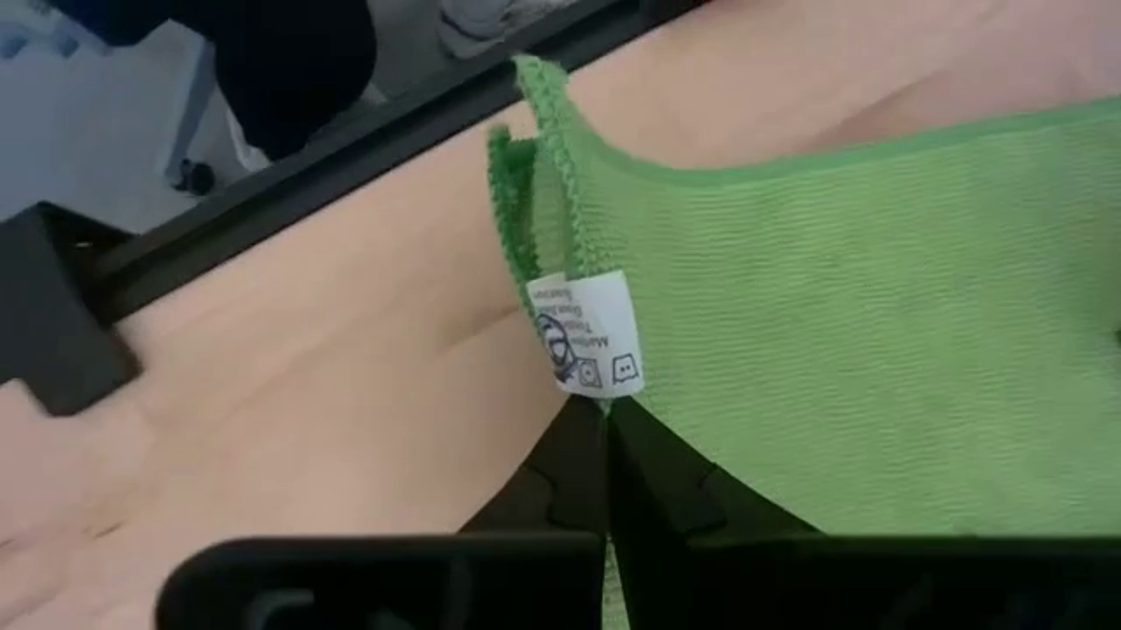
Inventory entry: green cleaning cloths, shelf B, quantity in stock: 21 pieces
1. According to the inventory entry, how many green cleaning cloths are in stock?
21 pieces
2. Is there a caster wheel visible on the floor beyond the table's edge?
Yes, a small dark caster wheel can be seen on the floor.
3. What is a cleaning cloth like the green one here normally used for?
Wiping and cleaning surfaces
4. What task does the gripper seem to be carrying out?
It seems to be grasping a green cloth by its edge, perhaps to move or fold it.
